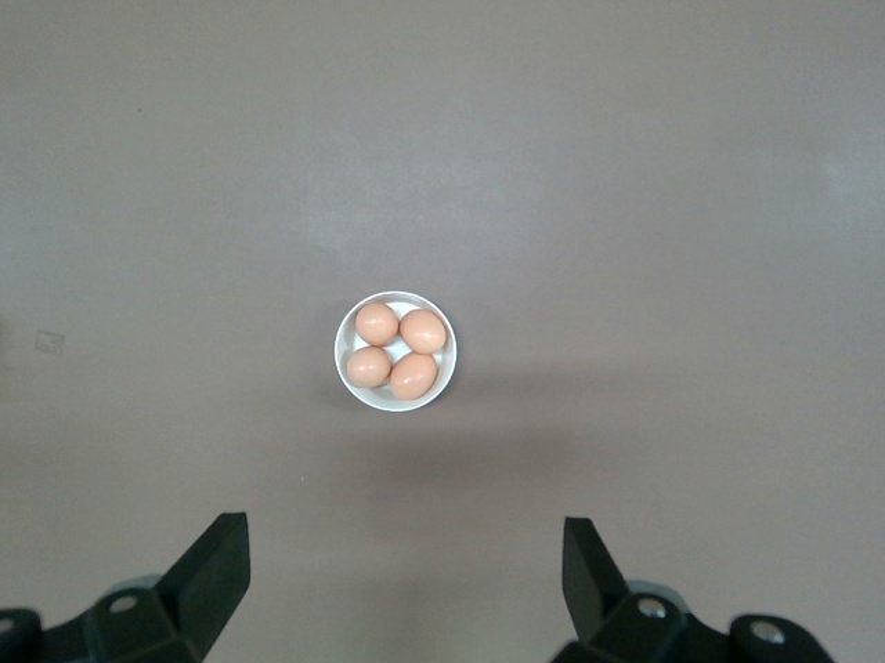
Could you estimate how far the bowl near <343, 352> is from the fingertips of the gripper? 383 mm
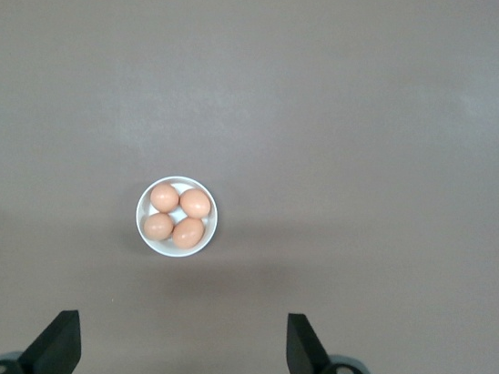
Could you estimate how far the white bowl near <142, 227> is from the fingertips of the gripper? 370 mm
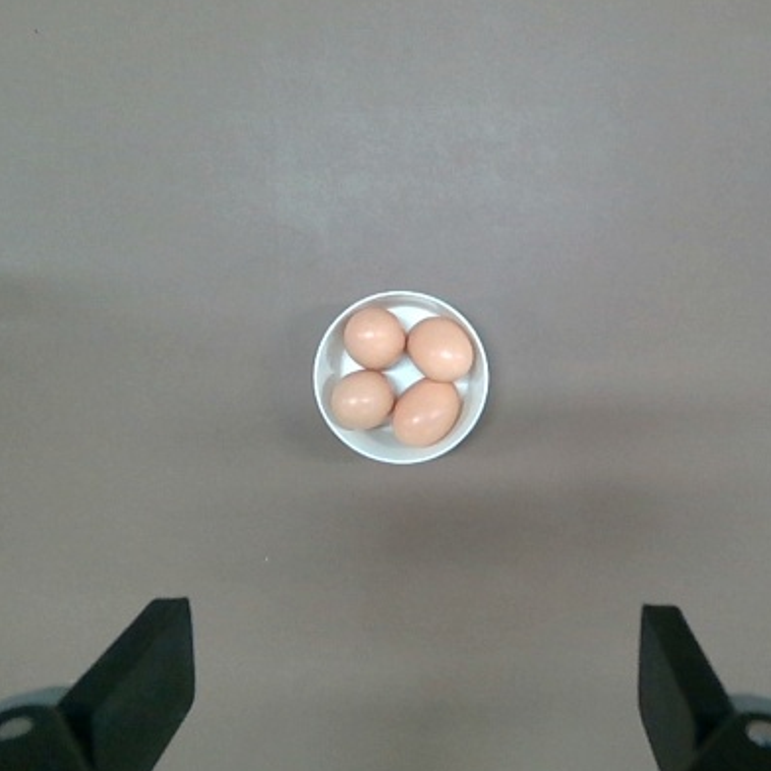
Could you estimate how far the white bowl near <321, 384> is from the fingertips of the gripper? 372 mm
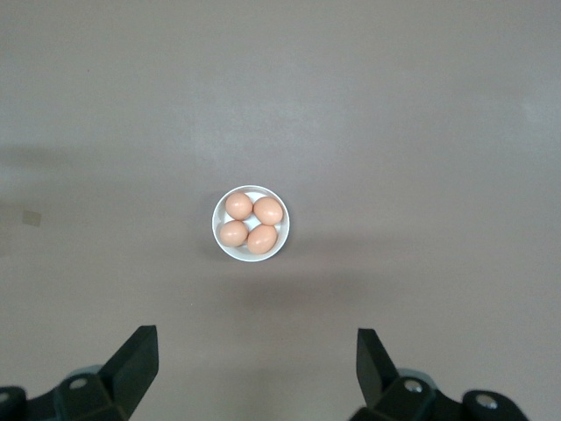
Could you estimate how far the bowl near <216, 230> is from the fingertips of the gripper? 377 mm
